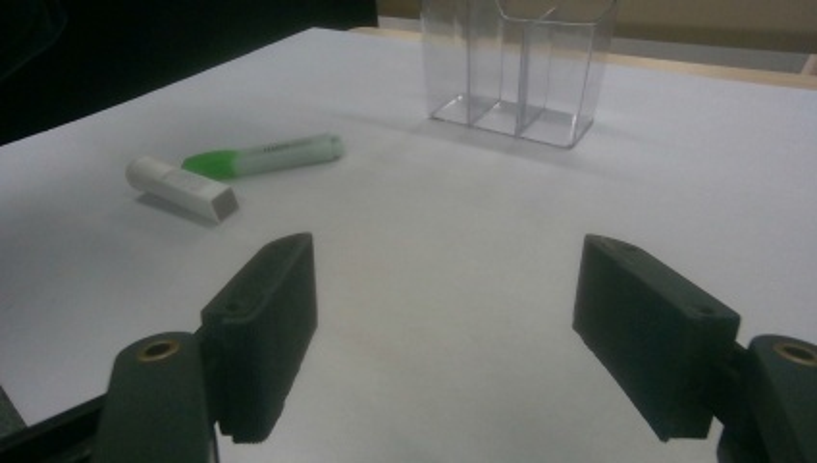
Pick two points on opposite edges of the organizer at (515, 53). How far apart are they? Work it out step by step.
Actual size ≈ 13.0 cm
Edges: (426, 73), (602, 73)
Size in the image = 602 - 426 = 176 px
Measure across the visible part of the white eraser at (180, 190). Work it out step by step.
Actual size ≈ 2.3 cm
Edges: (176, 204), (188, 171)
Size in the image = √((188 - 176)² + (204 - 171)²) = 35 px
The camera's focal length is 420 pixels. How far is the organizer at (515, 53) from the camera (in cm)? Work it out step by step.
Distance = focal length · actual size / size in the image = 420 · 13.0 / 176 = 31.0 cm
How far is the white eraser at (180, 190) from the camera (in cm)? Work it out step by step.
Distance = focal length · actual size / size in the image = 420 · 2.3 / 35 = 27.6 cm
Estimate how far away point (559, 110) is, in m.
0.293
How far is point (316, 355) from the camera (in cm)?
19.2
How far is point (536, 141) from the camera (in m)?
0.318
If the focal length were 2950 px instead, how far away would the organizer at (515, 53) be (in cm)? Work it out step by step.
Distance = focal length · actual size / size in the image = 2950 · 13.0 / 176 = 217.9 cm
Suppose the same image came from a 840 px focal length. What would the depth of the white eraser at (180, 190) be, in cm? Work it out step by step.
Distance = focal length · actual size / size in the image = 840 · 2.3 / 35 = 55.2 cm
